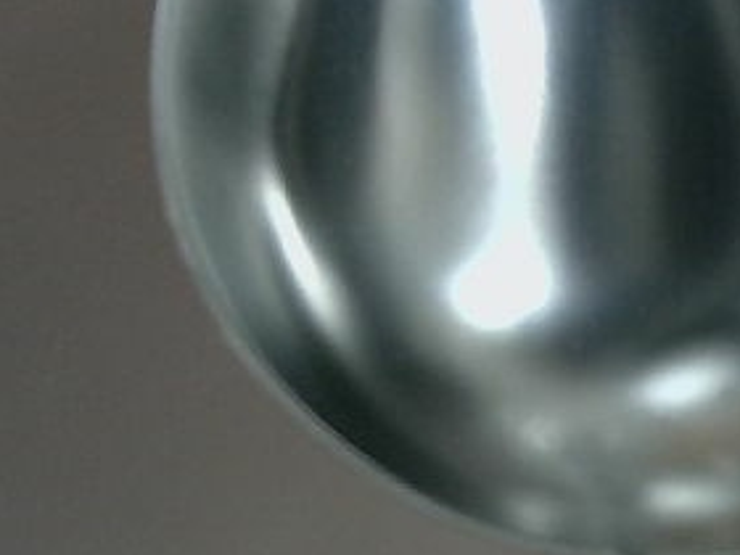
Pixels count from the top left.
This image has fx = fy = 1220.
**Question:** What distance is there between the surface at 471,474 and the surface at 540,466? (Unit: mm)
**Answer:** 6 mm

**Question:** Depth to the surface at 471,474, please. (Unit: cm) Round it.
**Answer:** 9 cm

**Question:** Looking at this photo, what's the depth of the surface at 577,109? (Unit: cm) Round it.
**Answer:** 9 cm

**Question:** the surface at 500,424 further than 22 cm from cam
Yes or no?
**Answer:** No

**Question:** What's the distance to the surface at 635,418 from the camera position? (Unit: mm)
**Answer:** 85 mm

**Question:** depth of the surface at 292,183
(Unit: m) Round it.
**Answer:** 0.10 m

